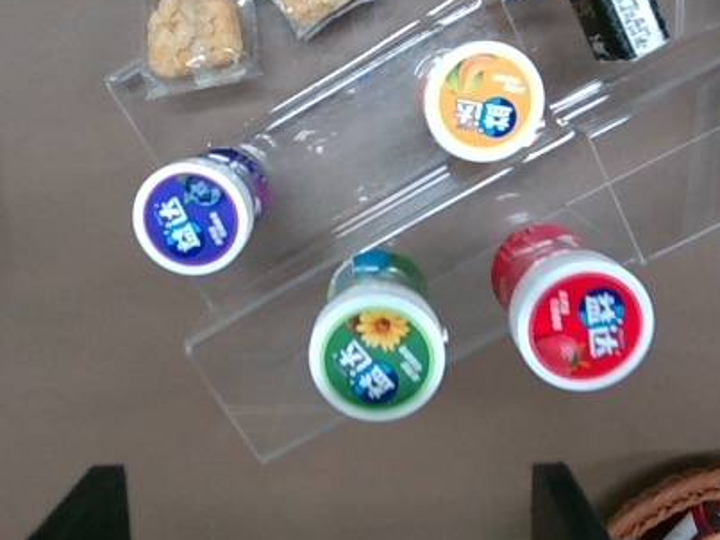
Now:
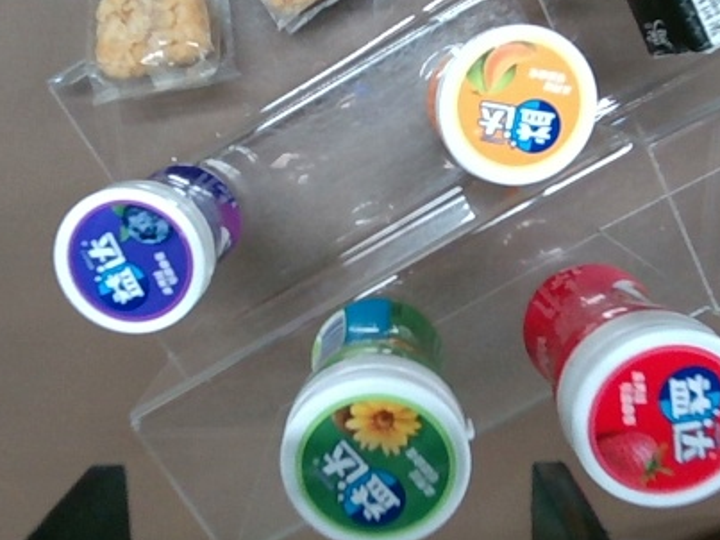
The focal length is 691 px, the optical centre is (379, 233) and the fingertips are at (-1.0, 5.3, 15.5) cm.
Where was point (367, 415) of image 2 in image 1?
[371, 321]
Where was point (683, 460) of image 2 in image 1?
[596, 355]
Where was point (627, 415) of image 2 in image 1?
[556, 322]
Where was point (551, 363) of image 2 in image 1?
[507, 293]
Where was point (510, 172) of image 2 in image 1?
[478, 152]
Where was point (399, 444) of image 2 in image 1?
[393, 342]
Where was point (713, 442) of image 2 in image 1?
[617, 342]
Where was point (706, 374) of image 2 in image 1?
[611, 293]
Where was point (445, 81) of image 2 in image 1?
[430, 83]
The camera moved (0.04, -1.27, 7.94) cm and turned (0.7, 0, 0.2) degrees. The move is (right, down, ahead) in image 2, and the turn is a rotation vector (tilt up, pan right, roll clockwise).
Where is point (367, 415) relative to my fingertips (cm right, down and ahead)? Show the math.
Same point in image 1: (371, 321)
Lens distortion: small
Without the rotation = (371, 321) rotated by (-0.7, 0, -0.2) degrees = (371, 330)
Parallax in y = 330 - 415 = -85 px
Pixels from centre = 330 - 233 = 97 px
Depth = (focal length * move down - pixels from centre * move ahead) / parallax = (691 * (-1.27) - 97 * 7.94) / (-85) = (-877.57 - 770.18) / (-85) = -1647.75 / (-85) = 19.4 cm
Right of the camera = (x - centre x) * depth / focal length = (367 - 379) * 19.4 / 691 = -0.3 cm
Down from the camera = (y - centre y) * depth / focal length = (415 - 233) * 19.4 / 691 = 5.1 cm
From the fingertips = (right, down, depth) - fingertips = (-0.3, 5.1, 19.4) - (-1.0, 5.3, 15.5) = (0.7, -0.2, 3.9) cm
Between the fingers? no
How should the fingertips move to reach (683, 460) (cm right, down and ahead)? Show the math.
Same point in image 1: (596, 355)
Lens distortion: small
Without the rotation = (596, 355) rotated by (-0.7, 0, -0.2) degrees = (597, 363)
Parallax in y = 363 - 460 = -97 px
Pixels from centre = 363 - 233 = 130 px
Depth = (focal length * move down - pixels from centre * move ahead) / parallax = (691 * (-1.27) - 130 * 7.94) / (-97) = (-877.57 - 1032.2) / (-97) = -1909.77 / (-97) = 19.7 cm
Right of the camera = (x - centre x) * depth / focal length = (683 - 379) * 19.7 / 691 = 8.7 cm
Down from the camera = (y - centre y) * depth / focal length = (460 - 233) * 19.7 / 691 = 6.5 cm
From the fingertips = (right, down, depth) - fingertips = (8.7, 6.5, 19.7) - (-1.0, 5.3, 15.5) = (9.7, 1.2, 4.2) cm
Between the fingers? no
